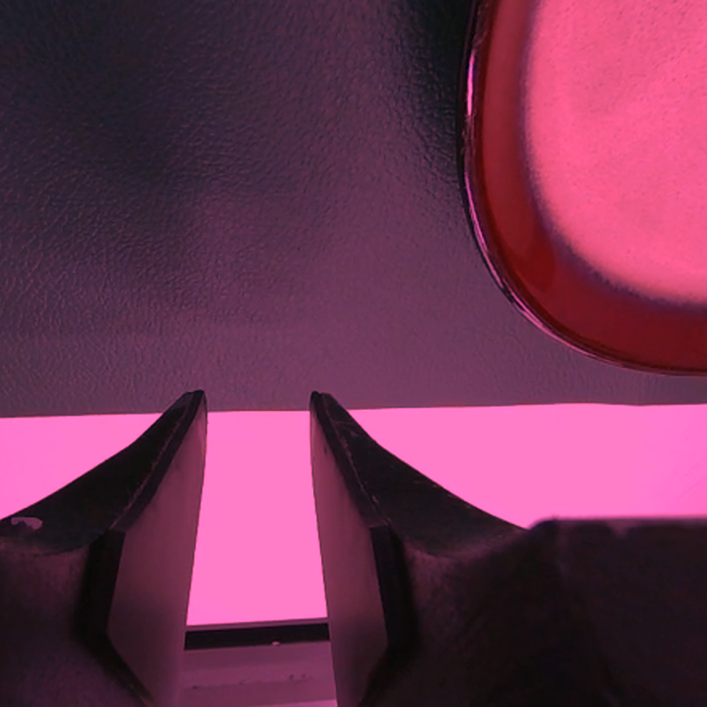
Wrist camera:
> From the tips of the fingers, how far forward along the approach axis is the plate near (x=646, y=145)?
~28 mm
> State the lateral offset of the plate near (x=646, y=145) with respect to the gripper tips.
right: 80 mm
